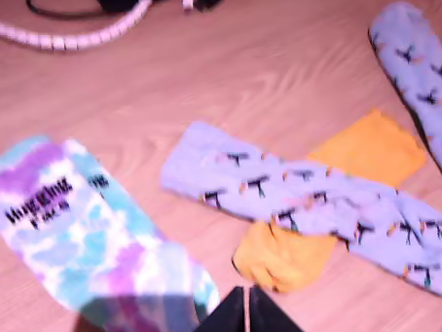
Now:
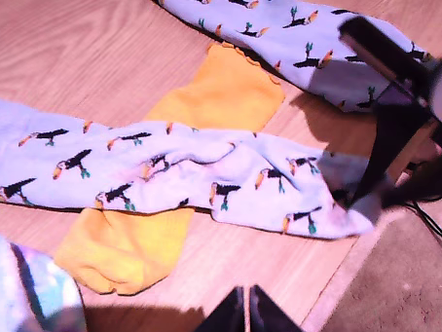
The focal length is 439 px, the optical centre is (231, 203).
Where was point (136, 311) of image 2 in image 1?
hidden
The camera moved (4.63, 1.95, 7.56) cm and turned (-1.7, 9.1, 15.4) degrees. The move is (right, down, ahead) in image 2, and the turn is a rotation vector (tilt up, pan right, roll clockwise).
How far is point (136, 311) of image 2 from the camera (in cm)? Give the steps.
Same point in image 1: hidden, so can't triangulate
Estimated depth: about 26.5 cm
